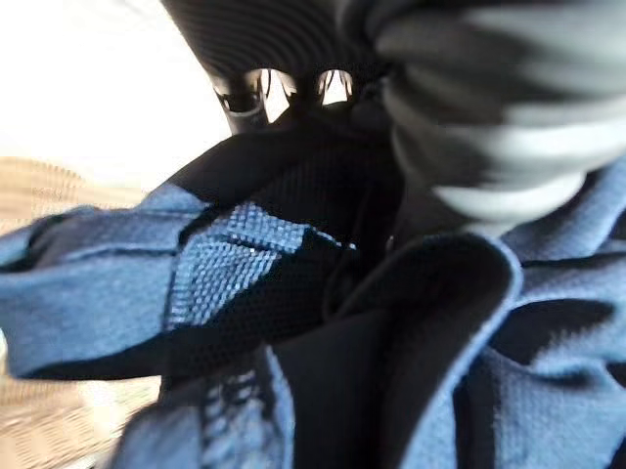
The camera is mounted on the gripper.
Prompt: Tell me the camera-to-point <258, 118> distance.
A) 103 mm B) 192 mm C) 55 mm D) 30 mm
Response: A)

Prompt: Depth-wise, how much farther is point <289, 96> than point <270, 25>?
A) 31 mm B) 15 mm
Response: A)

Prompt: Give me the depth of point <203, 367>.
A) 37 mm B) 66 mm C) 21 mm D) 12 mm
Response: B)

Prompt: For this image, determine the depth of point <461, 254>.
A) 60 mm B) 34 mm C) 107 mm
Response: A)

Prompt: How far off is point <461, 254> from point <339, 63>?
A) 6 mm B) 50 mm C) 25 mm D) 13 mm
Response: B)

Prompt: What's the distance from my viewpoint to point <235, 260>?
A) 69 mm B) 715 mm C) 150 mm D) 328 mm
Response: A)

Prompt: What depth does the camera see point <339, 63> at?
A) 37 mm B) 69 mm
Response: B)

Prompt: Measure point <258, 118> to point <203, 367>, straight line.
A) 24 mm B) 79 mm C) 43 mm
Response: B)

